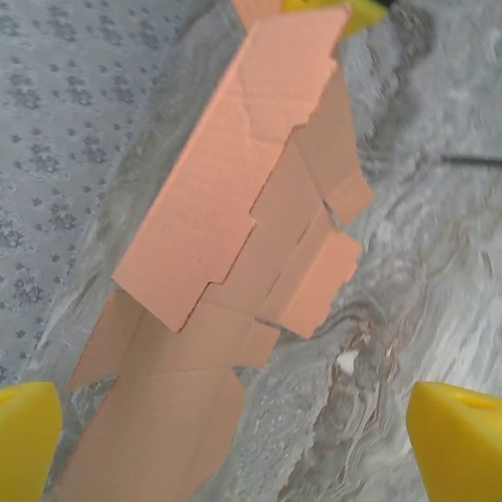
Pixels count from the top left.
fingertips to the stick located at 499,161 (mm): 405
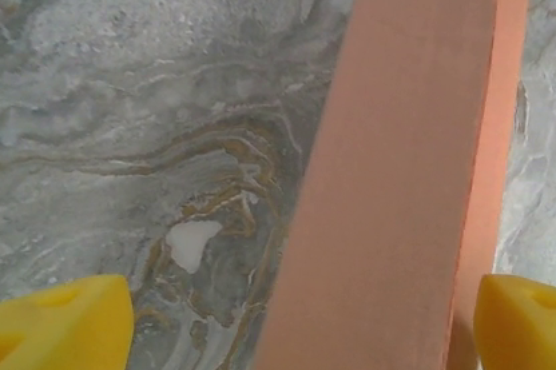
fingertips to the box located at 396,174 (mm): 29
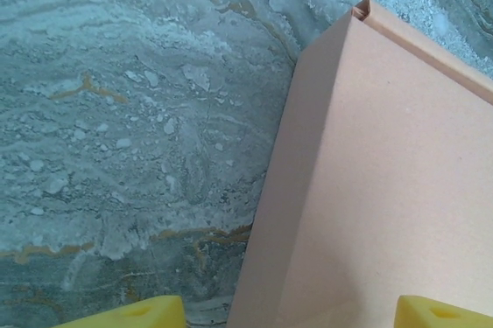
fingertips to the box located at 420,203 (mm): 56
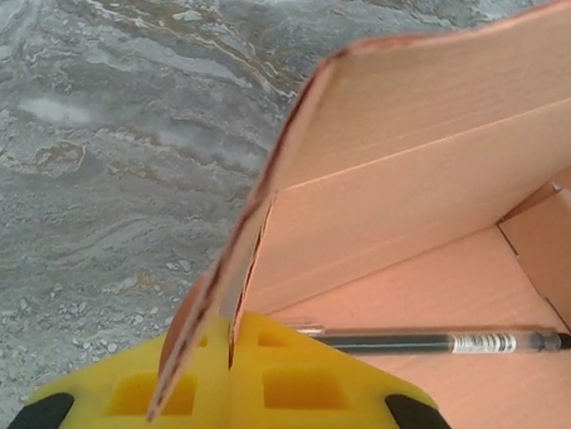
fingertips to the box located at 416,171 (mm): 60
